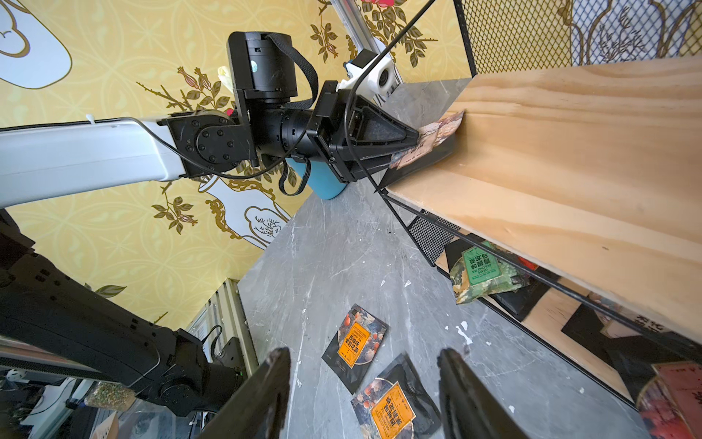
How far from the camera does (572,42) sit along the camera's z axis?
15.83 inches

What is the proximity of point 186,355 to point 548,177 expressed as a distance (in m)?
0.483

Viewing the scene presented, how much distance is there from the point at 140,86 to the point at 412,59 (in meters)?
0.625

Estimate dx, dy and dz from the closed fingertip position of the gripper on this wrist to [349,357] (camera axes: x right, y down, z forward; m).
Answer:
(-0.013, 0.133, 0.261)

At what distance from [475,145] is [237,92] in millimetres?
223

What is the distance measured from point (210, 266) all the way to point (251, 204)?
0.650ft

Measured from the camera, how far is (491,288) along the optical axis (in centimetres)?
27.3

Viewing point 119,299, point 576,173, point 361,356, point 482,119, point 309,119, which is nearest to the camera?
point 576,173

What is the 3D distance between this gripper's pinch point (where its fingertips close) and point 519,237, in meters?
0.119

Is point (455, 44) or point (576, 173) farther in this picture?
point (455, 44)

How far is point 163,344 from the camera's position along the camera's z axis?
34.1 centimetres

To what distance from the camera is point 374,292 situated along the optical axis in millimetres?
393

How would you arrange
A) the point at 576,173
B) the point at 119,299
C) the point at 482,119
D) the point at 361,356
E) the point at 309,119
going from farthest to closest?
the point at 119,299 > the point at 361,356 > the point at 309,119 > the point at 482,119 > the point at 576,173

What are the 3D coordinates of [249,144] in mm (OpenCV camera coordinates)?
(-115, -75, 259)

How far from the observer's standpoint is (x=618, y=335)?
0.690ft

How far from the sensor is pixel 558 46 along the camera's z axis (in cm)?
41.4

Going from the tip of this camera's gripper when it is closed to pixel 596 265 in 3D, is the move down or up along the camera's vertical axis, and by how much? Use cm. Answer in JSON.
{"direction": "up", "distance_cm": 3.0}

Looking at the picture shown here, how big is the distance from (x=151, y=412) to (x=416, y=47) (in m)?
1.026

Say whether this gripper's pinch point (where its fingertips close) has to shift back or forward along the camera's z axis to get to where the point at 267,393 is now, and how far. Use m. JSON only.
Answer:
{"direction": "back", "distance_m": 0.021}

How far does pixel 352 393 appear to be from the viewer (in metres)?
0.328

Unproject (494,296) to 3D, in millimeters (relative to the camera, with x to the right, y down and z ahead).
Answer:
(151, 79, 276)

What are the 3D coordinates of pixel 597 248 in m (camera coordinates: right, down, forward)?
(0.122, 0.013, 0.126)

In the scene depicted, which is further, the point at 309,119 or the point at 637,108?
the point at 309,119

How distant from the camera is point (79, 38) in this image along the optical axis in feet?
1.454

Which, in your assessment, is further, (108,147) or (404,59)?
(404,59)

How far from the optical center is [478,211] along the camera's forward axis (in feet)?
0.573

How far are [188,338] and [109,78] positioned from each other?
0.492 meters
